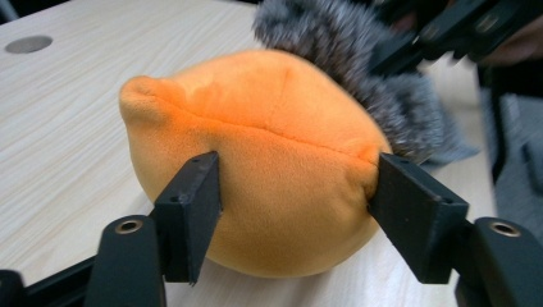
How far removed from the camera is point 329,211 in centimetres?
9.1

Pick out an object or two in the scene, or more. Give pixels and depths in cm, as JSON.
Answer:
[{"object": "plush toy", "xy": [268, 140], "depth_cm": 9.0}]

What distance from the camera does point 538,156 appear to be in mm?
1149

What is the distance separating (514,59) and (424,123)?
0.10 metres

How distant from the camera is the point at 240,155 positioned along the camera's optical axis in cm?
9.1

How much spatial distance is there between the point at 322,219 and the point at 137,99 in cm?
7.3

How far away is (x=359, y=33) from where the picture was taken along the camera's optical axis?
0.13m

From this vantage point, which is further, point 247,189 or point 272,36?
point 272,36

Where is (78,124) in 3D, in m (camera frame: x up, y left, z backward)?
(0.026, 0.172, -0.246)

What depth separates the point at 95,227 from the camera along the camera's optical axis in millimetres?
180

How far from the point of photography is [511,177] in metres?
1.07

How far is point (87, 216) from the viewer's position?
0.605 feet

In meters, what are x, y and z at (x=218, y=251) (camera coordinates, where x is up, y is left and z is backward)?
(-0.035, 0.019, -0.100)

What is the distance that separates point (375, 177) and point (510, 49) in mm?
158

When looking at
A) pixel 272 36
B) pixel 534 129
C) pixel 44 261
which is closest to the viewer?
pixel 272 36

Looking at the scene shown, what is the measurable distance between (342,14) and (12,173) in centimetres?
25.3

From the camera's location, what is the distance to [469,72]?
332mm

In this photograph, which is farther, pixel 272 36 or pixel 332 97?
pixel 272 36
